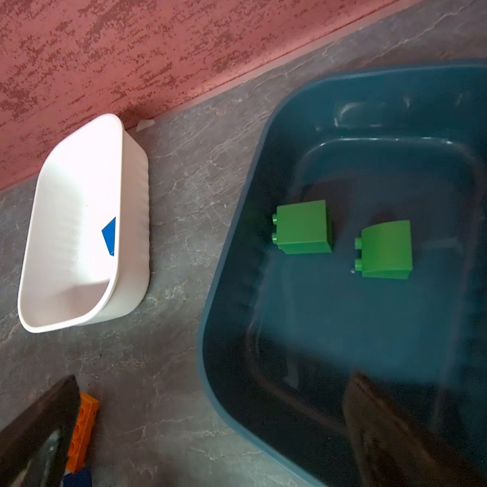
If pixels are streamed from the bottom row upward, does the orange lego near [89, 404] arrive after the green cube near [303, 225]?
No
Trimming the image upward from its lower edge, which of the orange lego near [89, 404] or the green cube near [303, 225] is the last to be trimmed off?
The green cube
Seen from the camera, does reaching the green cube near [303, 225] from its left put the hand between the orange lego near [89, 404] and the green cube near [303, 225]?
Yes
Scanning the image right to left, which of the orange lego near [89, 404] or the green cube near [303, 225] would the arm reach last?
The orange lego
